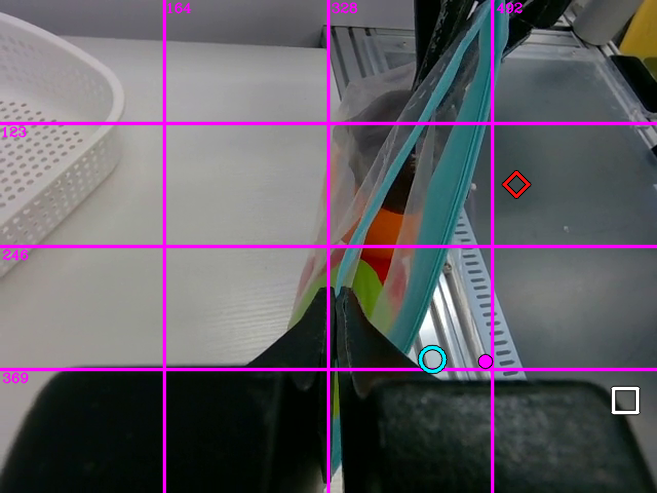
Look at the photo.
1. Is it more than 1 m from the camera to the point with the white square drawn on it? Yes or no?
no
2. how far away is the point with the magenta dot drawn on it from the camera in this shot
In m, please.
0.434
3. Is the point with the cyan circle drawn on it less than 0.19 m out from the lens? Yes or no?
no
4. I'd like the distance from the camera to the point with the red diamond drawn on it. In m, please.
0.567
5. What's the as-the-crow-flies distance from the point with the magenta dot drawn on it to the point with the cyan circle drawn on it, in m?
0.060
